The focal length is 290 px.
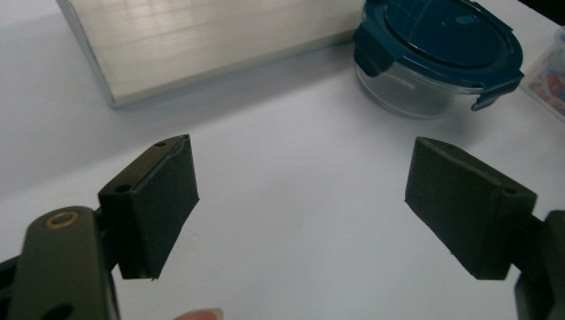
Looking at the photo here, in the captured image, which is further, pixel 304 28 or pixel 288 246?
pixel 304 28

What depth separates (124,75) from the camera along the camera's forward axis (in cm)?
24.7

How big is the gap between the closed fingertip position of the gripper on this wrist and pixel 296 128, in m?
0.156

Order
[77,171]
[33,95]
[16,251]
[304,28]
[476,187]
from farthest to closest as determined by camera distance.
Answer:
[304,28]
[33,95]
[77,171]
[16,251]
[476,187]

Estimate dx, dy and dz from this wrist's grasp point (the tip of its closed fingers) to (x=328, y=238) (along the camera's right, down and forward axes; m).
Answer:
(0.029, 0.061, 0.102)

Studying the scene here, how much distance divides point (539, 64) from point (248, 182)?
0.356m

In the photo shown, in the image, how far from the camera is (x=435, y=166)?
95mm

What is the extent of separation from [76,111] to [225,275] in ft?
0.602

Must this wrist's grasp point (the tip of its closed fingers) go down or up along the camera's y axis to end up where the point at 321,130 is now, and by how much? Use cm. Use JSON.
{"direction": "up", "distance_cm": 2.3}

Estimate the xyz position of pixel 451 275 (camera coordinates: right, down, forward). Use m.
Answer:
(0.122, 0.083, 0.208)

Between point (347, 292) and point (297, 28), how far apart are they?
0.267 metres

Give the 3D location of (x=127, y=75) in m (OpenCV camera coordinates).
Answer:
(-0.134, -0.073, 0.248)

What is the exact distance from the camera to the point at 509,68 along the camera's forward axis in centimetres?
24.2

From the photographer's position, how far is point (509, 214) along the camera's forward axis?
74 millimetres

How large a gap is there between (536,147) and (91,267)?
380 mm

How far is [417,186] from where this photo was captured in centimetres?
10.4

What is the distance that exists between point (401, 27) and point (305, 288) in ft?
0.732

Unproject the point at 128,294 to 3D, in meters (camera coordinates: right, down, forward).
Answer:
(-0.092, 0.080, 0.172)

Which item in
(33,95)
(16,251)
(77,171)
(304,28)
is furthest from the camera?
(304,28)

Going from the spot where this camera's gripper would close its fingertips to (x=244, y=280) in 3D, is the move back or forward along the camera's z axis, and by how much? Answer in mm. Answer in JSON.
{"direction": "forward", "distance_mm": 78}

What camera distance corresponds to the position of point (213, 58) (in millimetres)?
274

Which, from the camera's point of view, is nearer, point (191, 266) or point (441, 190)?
point (441, 190)

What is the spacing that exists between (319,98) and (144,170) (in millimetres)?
230

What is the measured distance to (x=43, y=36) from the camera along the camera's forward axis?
27.7cm

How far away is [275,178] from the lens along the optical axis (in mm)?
230

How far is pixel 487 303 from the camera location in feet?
0.658

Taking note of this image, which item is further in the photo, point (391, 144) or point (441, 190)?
point (391, 144)
